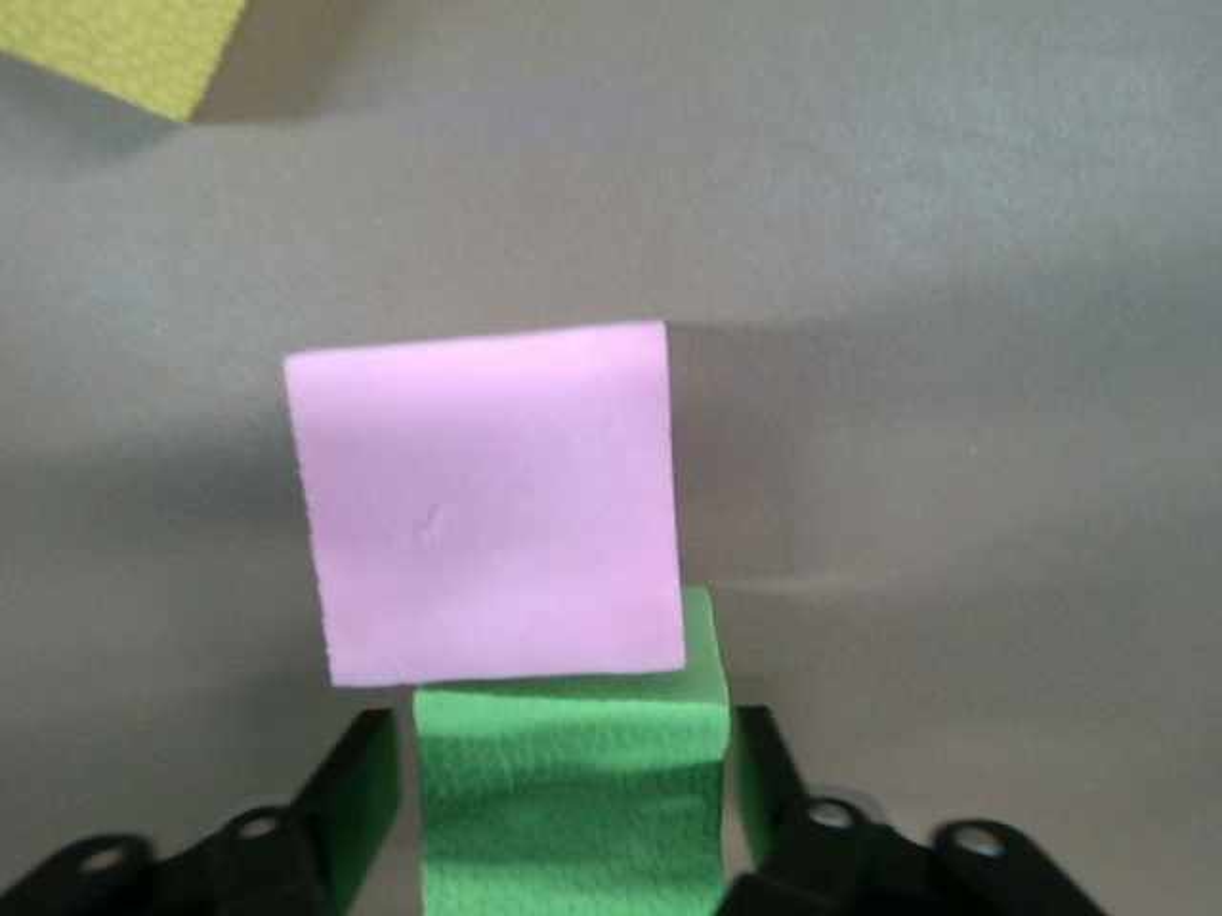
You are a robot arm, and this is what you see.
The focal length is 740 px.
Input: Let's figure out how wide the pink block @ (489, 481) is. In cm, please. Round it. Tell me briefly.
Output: Just about 6 cm.
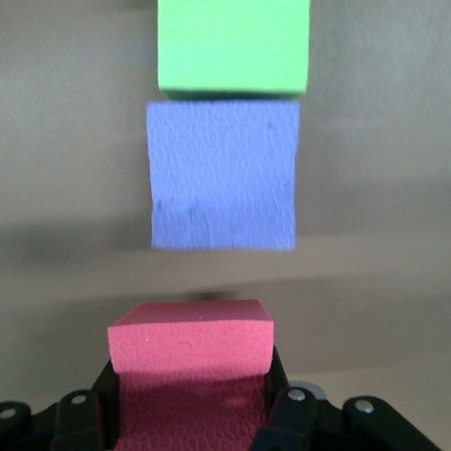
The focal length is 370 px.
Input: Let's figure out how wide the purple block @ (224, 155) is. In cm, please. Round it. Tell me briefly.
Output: Just about 6 cm.
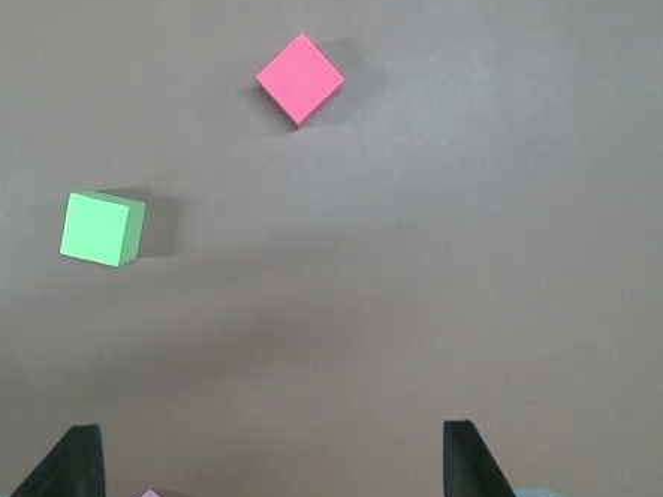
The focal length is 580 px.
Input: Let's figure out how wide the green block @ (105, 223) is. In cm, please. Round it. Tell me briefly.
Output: Just about 7 cm.
